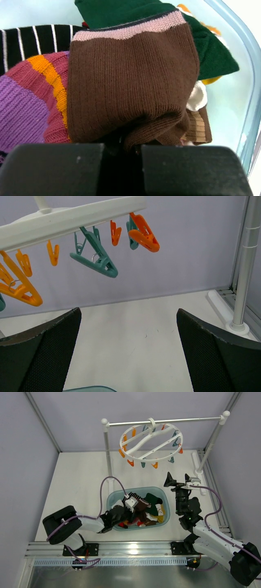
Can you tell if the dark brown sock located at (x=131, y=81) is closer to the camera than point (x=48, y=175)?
Nope.
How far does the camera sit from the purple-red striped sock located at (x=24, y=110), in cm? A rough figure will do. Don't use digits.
Ten centimetres.
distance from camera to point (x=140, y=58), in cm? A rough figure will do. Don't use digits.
Eight centimetres.
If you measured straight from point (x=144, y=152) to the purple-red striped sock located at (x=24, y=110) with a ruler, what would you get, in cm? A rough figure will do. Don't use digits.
Ten centimetres.
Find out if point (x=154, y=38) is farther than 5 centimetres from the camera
Yep.
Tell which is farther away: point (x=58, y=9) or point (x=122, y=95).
Point (x=58, y=9).
